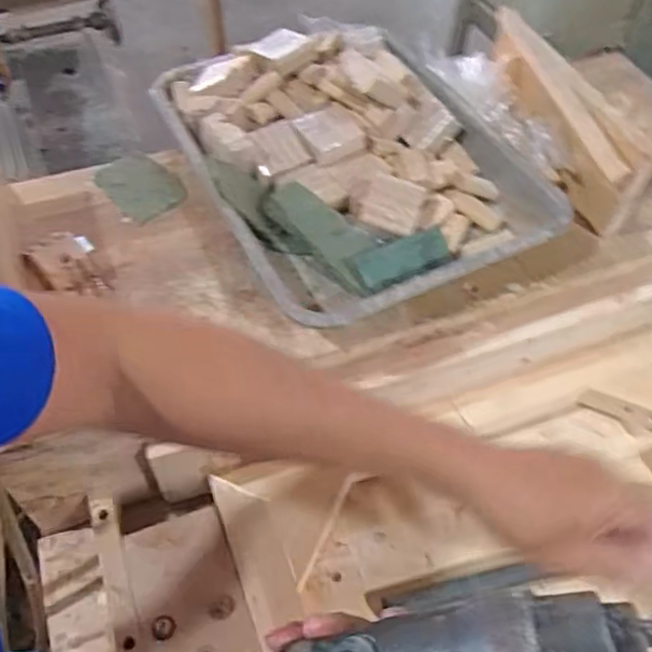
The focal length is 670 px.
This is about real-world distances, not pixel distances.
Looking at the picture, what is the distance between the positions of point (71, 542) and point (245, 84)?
50.0cm

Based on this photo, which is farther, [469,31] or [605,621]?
[469,31]

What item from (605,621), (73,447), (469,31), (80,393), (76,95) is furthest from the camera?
(76,95)

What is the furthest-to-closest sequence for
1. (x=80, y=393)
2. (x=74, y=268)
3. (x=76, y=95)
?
(x=76, y=95)
(x=74, y=268)
(x=80, y=393)

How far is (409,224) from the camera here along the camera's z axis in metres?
0.631

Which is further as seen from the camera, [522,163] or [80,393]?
[522,163]

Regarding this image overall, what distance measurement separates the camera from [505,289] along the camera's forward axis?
61.4 cm

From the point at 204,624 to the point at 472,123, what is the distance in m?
0.551

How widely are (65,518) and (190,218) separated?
0.315 m

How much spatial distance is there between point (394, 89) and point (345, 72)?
0.066 m

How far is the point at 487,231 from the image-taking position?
2.157ft

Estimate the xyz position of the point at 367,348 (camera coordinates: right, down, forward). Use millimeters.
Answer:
(37, 20, 594)

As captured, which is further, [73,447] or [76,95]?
[76,95]

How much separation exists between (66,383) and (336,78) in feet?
1.577

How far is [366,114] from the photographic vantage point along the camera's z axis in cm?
71.5

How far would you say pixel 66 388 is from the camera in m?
0.380

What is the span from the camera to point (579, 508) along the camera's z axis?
16.02 inches

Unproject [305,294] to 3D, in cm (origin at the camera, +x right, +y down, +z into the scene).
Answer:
(-2.0, -3.0, 62.2)

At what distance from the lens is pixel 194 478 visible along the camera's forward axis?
623 mm

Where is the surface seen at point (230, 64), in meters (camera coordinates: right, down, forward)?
(-0.107, -0.293, 0.747)

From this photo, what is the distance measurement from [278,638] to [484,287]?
37.7 cm

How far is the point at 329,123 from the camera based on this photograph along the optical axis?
694 millimetres

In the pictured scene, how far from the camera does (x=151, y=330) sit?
39.1 cm
